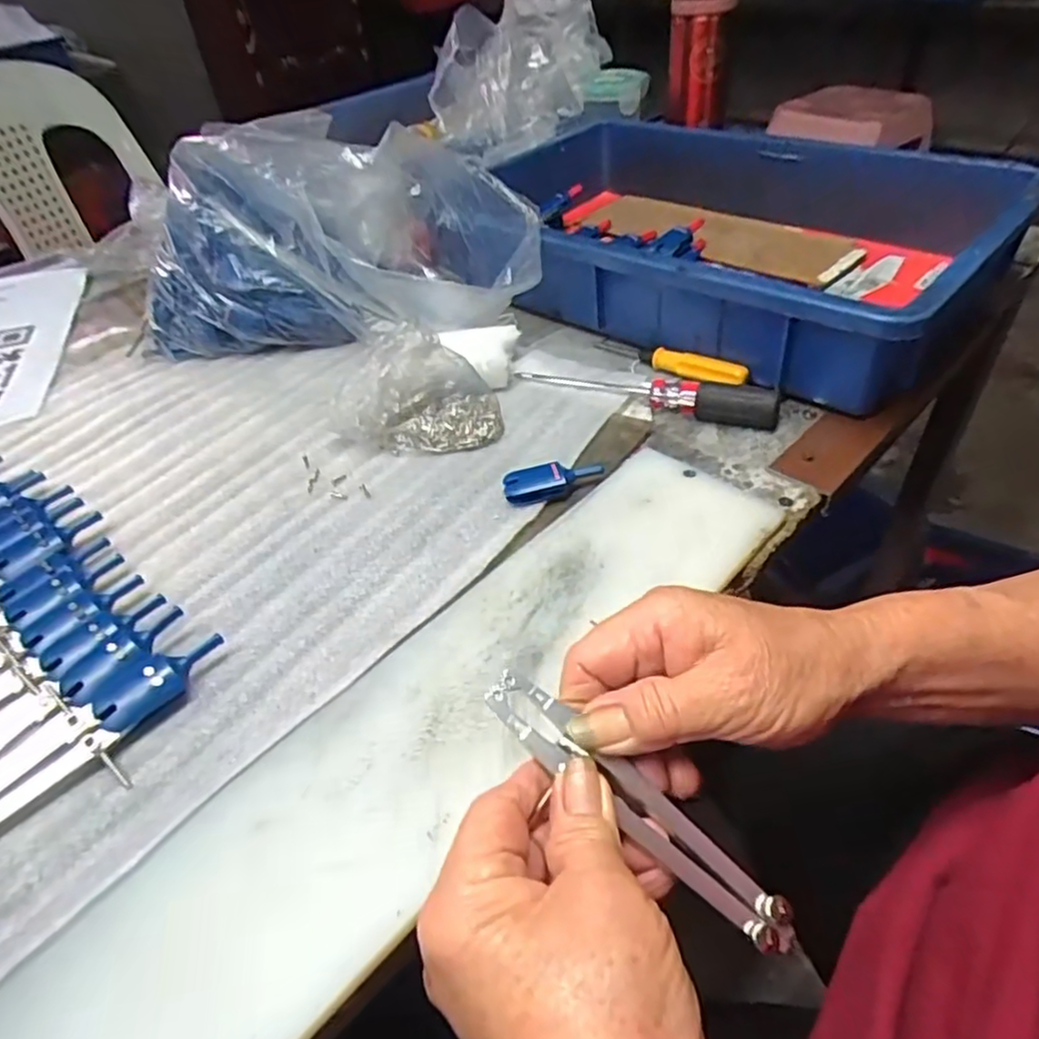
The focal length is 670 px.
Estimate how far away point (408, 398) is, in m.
0.395
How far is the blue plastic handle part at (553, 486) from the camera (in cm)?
38.7
